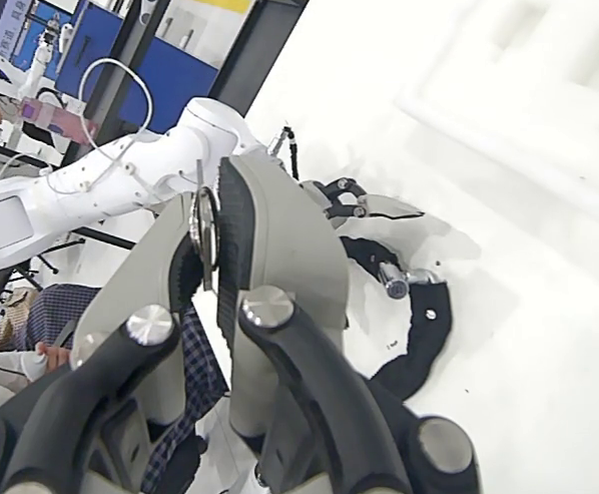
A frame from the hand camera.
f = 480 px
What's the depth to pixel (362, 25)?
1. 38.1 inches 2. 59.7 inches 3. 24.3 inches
3. 24.3 inches
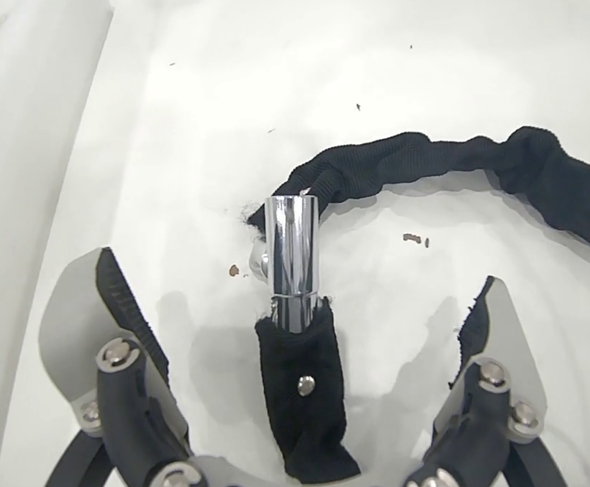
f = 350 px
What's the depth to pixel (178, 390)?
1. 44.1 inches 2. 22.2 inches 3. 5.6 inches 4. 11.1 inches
3. 5.6 inches
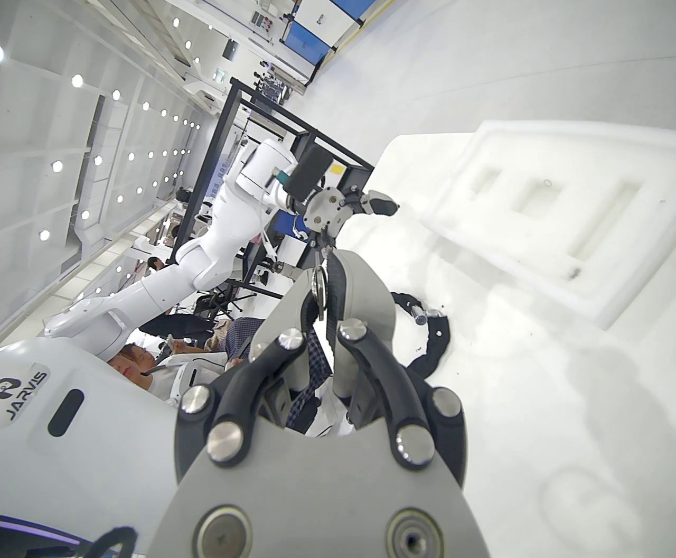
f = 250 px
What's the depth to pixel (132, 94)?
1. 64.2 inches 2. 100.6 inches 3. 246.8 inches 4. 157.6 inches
4. 157.6 inches
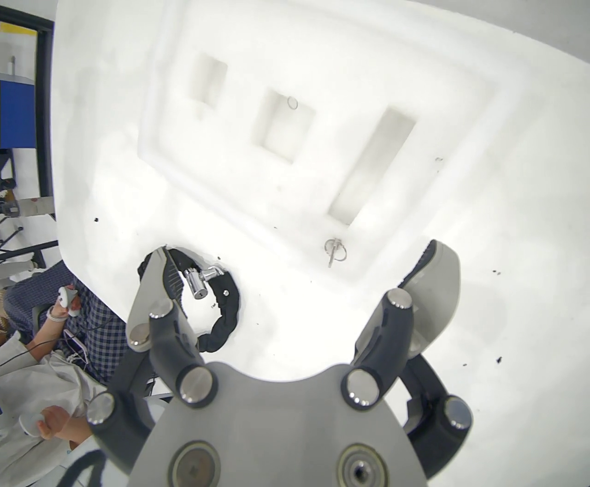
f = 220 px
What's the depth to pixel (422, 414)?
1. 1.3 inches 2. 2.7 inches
2. 2.7 inches
